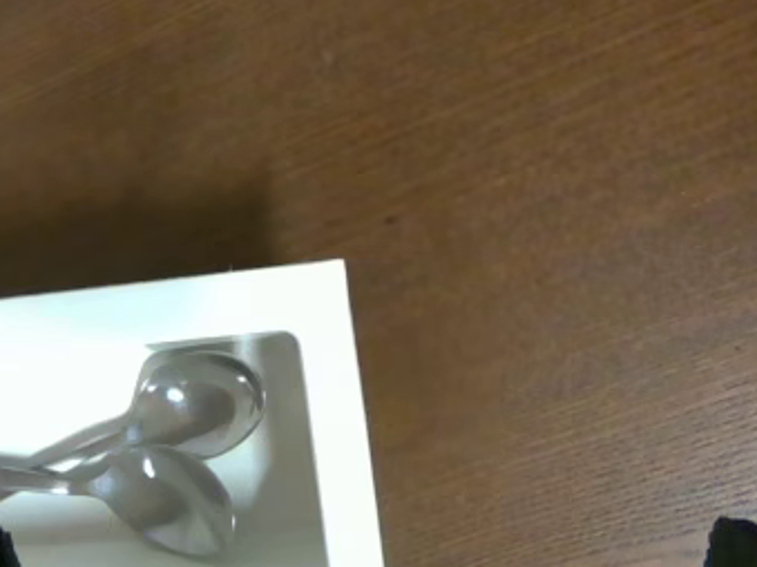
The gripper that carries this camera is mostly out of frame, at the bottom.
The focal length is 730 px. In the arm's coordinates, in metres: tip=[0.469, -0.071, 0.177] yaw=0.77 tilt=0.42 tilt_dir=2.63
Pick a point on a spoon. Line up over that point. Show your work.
Spoon: at (166, 494)
Going straight down, the gripper lands at: (415, 366)
Error right in the image ≈ -0.093 m
Error up in the image ≈ -0.049 m
Image right, in the arm's axes = (cos(yaw), sin(yaw)) = (cos(0.77), sin(0.77)) = (0.718, 0.696)
Image up, in the arm's axes = (-sin(yaw), cos(yaw)) = (-0.696, 0.718)
Move = error right · image right + error up · image up = -0.093 · (0.718, 0.696) + (-0.049) · (-0.696, 0.718) = (-0.033, -0.100) m
Goal = tip + move = (0.469, -0.071) + (-0.033, -0.100) = (0.436, -0.171) m
Length of the move = √((-0.033)² + (-0.100)²) = 0.105 m
Already lined up (within 0.02 m)? 0.105 ≥ 0.02, so no
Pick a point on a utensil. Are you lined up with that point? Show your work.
Utensil: at (195, 409)
Going straight down, the gripper lands at: (415, 366)
Error right in the image ≈ -0.081 m
Error up in the image ≈ -0.015 m
Image right, in the arm's axes = (cos(yaw), sin(yaw)) = (cos(0.77), sin(0.77)) = (0.718, 0.696)
Image up, in the arm's axes = (-sin(yaw), cos(yaw)) = (-0.696, 0.718)
Move = error right · image right + error up · image up = -0.081 · (0.718, 0.696) + (-0.015) · (-0.696, 0.718) = (-0.048, -0.067) m
Goal = tip + move = (0.469, -0.071) + (-0.048, -0.067) = (0.421, -0.138) m
Length of the move = √((-0.048)² + (-0.067)²) = 0.082 m
Lined up (within 0.02 m)? 0.082 ≥ 0.02, so no
